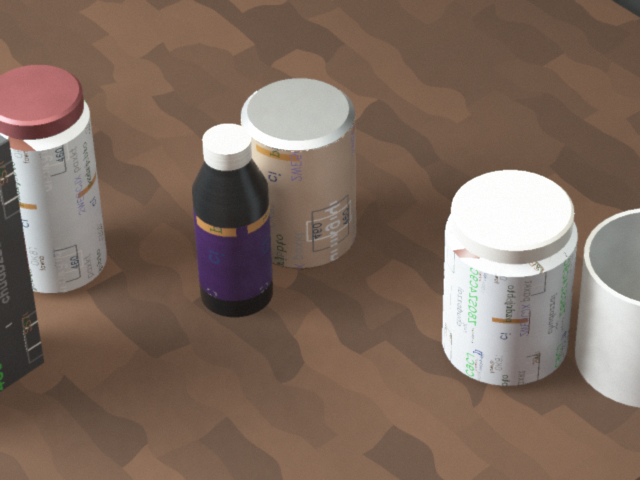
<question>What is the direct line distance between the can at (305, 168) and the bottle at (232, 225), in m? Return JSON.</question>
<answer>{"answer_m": 0.06}</answer>
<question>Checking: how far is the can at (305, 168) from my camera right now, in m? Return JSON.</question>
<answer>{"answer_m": 1.27}</answer>
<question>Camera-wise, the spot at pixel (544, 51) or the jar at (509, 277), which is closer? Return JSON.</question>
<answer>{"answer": "jar at (509, 277)"}</answer>
